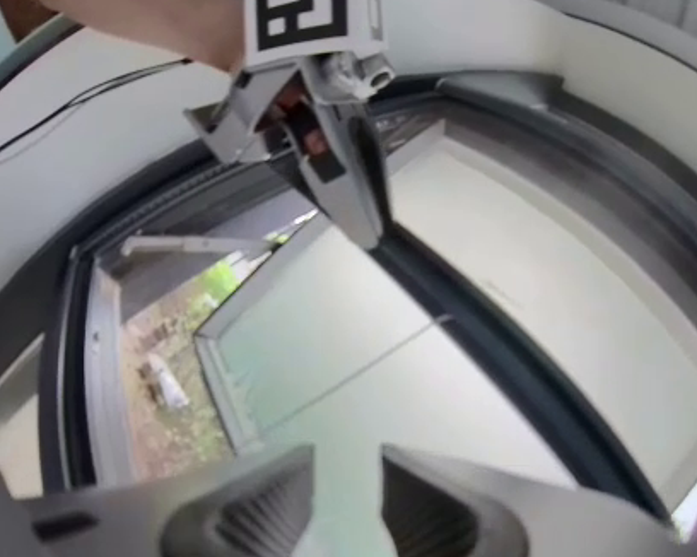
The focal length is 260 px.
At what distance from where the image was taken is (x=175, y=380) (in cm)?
149.7

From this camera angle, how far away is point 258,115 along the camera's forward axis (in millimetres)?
137

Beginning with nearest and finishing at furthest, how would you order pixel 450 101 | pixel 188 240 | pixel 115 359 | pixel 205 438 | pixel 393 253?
pixel 393 253 → pixel 115 359 → pixel 188 240 → pixel 450 101 → pixel 205 438

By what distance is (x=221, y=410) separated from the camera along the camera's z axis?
42.8 centimetres

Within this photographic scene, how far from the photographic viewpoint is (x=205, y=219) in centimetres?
44.9

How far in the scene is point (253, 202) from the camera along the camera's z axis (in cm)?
49.2

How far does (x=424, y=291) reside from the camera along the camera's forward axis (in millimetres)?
187

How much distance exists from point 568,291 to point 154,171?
27.22 inches

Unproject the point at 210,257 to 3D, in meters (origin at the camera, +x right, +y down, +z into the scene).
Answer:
(-0.307, -0.055, 0.539)

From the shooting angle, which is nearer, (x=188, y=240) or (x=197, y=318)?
(x=188, y=240)

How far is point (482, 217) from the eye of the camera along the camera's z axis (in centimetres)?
45.4

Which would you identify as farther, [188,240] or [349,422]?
[188,240]

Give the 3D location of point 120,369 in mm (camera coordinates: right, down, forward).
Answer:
(-345, 124, 292)

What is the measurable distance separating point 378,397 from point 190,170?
478 millimetres

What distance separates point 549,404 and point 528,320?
0.274 metres

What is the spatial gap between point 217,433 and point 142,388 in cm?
60.6

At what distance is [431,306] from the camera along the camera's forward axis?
18.2 centimetres

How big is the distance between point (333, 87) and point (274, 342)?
45.9 cm

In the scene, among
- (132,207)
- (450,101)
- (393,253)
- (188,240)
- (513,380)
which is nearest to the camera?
(513,380)

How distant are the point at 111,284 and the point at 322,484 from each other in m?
0.530

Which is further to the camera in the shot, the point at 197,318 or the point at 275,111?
the point at 197,318

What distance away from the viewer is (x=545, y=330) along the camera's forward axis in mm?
331

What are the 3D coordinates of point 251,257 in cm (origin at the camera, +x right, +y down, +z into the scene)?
(-20.2, -4.8, 52.6)
